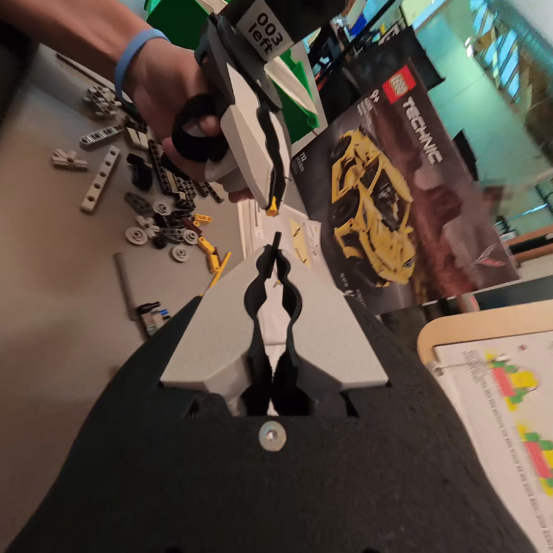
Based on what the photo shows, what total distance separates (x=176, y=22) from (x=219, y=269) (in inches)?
12.62

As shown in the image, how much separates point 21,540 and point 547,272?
398.8cm

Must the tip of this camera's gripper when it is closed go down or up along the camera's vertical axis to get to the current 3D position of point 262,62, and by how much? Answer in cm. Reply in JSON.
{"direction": "up", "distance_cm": 18.0}

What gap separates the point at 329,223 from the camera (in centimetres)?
48.4

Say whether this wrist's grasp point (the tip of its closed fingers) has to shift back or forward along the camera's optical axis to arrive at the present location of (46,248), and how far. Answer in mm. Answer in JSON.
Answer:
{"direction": "forward", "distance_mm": 30}

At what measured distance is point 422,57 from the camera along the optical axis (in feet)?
3.67

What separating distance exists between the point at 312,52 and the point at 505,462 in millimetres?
3674

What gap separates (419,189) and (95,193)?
44.1 centimetres

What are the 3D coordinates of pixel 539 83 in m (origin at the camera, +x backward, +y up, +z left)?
(-3.228, 2.679, -3.657)

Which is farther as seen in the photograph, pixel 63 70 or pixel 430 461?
pixel 63 70

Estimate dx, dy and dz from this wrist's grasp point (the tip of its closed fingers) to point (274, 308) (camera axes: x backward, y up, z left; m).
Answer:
(-0.172, -0.060, 0.001)

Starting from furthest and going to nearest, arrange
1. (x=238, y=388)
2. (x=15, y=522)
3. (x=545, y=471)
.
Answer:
(x=545, y=471), (x=15, y=522), (x=238, y=388)

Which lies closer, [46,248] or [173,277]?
[46,248]

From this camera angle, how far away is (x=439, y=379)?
0.33m

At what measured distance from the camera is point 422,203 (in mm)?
382

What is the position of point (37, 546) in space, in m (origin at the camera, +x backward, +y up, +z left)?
(-0.039, -0.046, 0.040)

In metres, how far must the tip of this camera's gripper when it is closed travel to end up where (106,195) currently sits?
0.19

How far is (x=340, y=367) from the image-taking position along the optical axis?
0.07m

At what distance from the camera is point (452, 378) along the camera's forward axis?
33.6 cm

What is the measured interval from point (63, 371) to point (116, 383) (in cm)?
15.2

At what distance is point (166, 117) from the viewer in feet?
0.70

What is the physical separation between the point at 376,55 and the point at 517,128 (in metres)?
3.67

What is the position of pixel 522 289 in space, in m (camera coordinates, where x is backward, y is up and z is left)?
(-2.808, -0.152, -2.979)

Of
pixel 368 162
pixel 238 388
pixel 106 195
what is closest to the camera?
pixel 238 388

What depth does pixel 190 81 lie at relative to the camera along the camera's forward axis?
171 millimetres

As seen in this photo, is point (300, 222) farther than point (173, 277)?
Yes

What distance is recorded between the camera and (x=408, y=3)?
13.220ft
